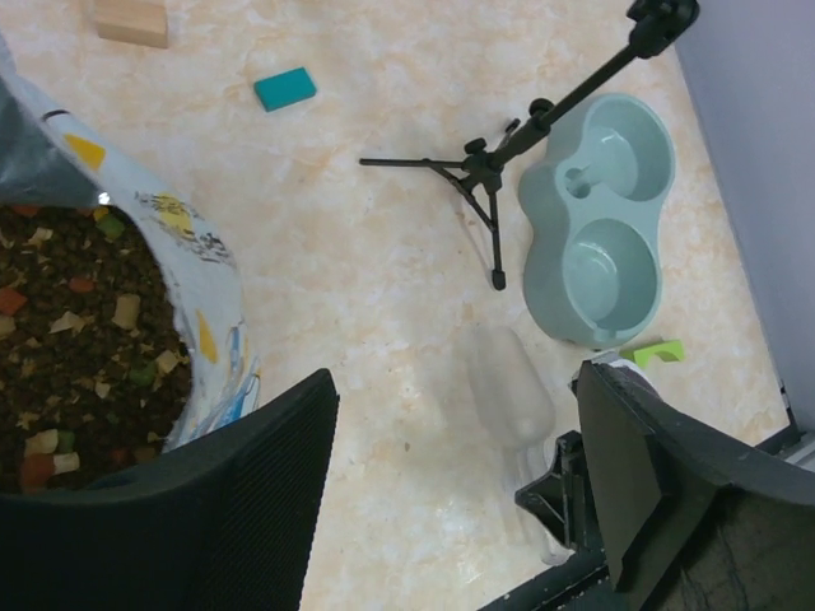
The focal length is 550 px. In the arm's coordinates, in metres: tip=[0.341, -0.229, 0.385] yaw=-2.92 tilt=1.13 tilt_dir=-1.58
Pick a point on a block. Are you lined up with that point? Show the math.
Block: pixel (287, 88)
Going straight down, the gripper lands at: (280, 407)
Error right in the image ≈ -0.017 m
Error up in the image ≈ 0.287 m
Image right, in the arm's axes = (cos(yaw), sin(yaw)) = (cos(-2.92), sin(-2.92)) = (-0.976, -0.220)
Image up, in the arm's axes = (-sin(yaw), cos(yaw)) = (0.220, -0.976)
Move = error right · image right + error up · image up = -0.017 · (-0.976, -0.220) + 0.287 · (0.220, -0.976) = (0.080, -0.276) m
Target = tip + move = (0.341, -0.229) + (0.080, -0.276) = (0.421, -0.505) m
Length of the move = √(0.080² + (-0.276)²) = 0.287 m
Lined up (within 0.02 m)? 0.287 ≥ 0.02, so no
